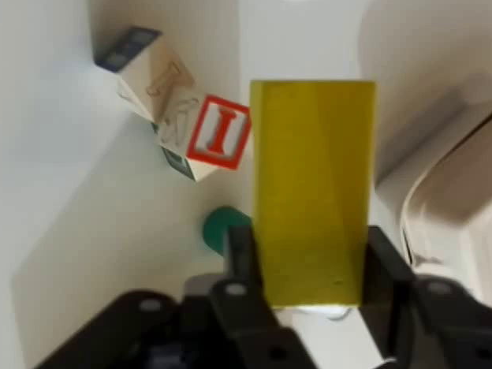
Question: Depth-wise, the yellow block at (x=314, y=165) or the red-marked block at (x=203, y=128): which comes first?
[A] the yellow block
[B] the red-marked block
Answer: A

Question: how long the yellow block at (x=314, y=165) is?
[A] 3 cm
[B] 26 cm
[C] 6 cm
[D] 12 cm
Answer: C

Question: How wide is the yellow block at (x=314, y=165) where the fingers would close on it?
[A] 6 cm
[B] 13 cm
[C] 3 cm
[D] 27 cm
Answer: C

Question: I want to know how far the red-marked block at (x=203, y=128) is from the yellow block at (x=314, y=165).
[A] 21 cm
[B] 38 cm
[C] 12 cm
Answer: C

